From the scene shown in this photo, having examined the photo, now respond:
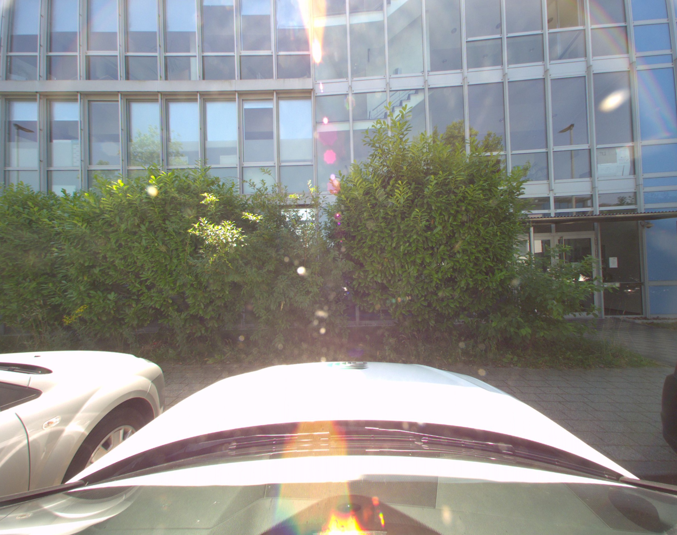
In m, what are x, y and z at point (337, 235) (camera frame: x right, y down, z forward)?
(-0.11, -0.55, 4.61)

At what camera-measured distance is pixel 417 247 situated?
367 cm

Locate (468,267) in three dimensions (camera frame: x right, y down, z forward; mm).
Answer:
(1829, 17, 3711)

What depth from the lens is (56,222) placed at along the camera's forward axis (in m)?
4.67

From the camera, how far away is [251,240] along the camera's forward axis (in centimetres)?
355

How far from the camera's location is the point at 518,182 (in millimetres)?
4015

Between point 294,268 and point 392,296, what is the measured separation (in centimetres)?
163

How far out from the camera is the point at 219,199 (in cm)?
386

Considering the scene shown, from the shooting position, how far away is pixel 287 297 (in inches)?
136

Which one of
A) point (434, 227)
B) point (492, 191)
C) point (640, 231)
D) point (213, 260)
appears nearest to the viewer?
point (213, 260)

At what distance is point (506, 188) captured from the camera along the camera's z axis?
13.7 ft

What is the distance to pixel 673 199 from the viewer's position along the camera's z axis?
743 cm

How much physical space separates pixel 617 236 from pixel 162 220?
1230 centimetres

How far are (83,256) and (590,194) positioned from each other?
12.3 metres

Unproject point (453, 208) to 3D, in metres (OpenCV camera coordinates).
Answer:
(1.58, -0.82, 3.64)

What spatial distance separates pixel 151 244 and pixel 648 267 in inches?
491

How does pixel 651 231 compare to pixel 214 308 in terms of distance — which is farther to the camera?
pixel 651 231

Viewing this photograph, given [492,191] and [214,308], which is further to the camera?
[214,308]

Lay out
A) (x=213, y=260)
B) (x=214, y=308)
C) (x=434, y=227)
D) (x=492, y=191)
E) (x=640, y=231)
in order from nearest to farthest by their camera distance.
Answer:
1. (x=213, y=260)
2. (x=434, y=227)
3. (x=492, y=191)
4. (x=214, y=308)
5. (x=640, y=231)

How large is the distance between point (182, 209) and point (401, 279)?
3675 mm

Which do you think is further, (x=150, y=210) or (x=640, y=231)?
(x=640, y=231)

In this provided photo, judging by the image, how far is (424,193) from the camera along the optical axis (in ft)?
12.5

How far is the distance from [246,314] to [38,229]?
4057mm
